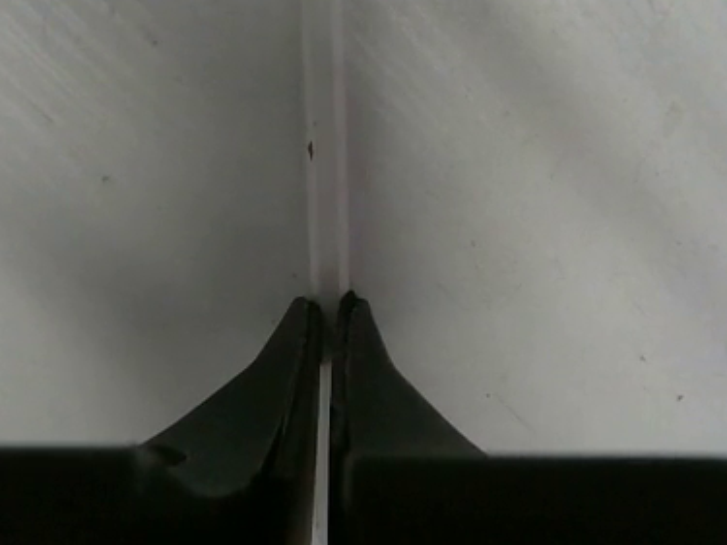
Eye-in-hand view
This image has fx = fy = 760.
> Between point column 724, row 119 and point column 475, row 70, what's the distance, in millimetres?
45 mm
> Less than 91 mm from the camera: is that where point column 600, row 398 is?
no
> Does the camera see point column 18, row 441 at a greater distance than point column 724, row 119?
yes
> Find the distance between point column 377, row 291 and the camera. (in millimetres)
148 mm
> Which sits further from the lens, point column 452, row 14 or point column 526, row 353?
point column 526, row 353
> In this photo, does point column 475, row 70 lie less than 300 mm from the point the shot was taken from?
yes
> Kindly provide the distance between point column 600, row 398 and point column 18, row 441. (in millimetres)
125 mm
